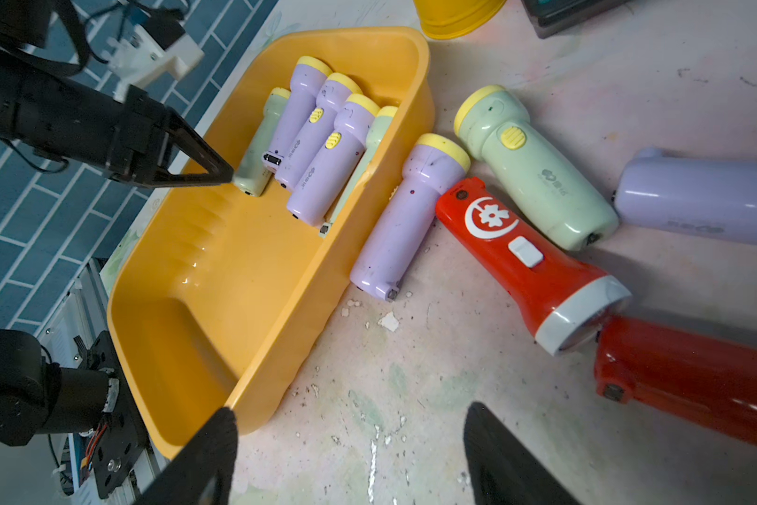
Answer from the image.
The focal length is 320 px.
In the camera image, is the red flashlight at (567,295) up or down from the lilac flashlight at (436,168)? down
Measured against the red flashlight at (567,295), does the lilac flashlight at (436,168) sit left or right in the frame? left
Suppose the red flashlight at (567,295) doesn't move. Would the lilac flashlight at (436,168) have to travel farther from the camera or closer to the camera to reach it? closer
